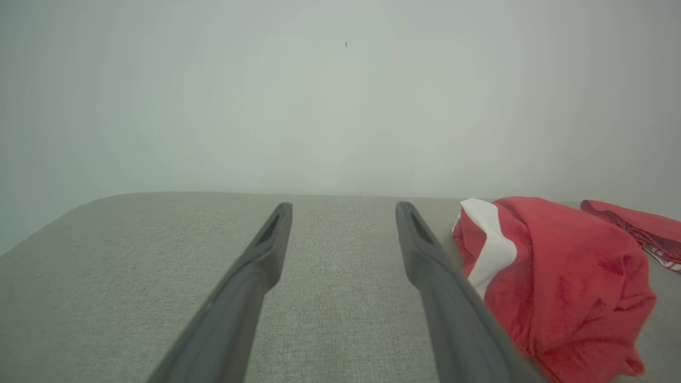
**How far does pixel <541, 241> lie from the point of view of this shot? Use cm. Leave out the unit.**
19.3

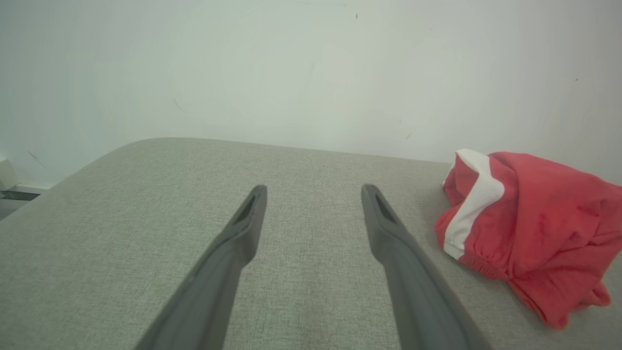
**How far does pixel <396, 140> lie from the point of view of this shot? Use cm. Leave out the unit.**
61.1

